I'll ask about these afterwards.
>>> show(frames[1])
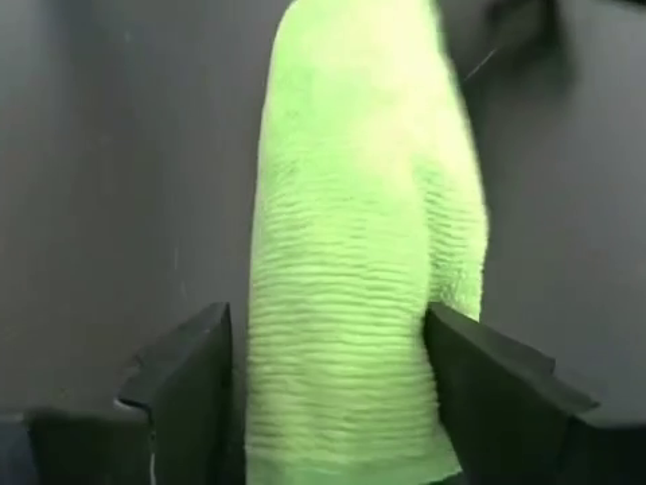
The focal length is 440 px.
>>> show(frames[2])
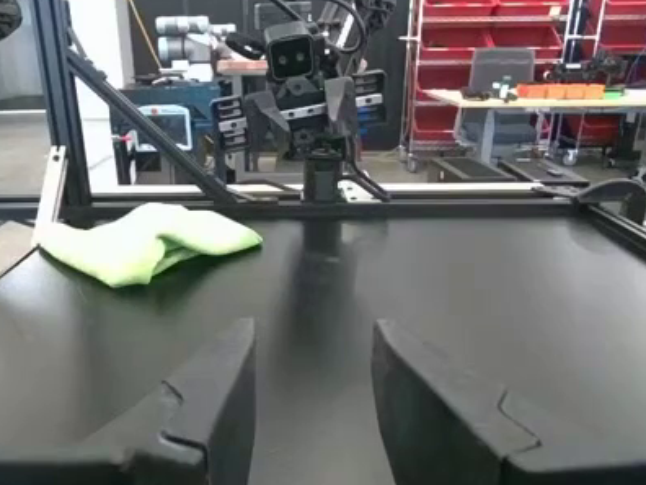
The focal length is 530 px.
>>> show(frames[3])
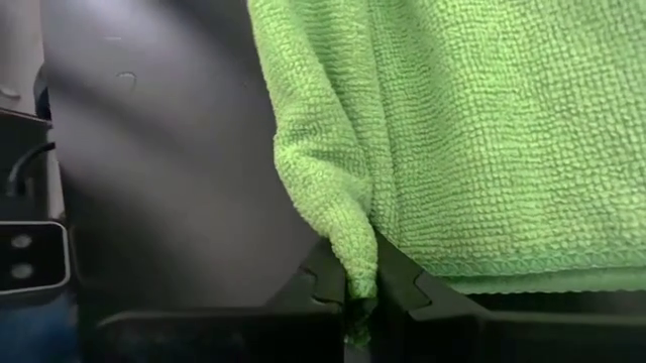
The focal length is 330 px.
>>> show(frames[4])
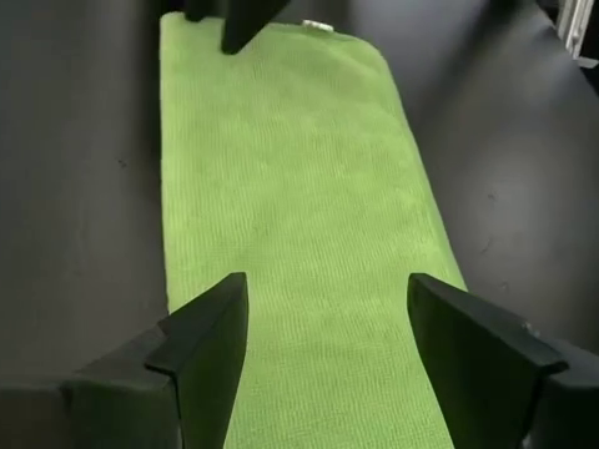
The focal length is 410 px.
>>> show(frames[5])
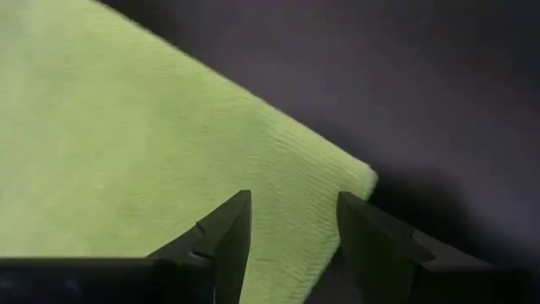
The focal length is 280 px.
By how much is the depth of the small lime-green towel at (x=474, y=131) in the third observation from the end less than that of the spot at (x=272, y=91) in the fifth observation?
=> 33 mm
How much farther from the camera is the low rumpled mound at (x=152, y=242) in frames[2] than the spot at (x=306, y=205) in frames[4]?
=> 331 mm
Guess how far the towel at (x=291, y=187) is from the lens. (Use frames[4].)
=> Roughly 218 mm
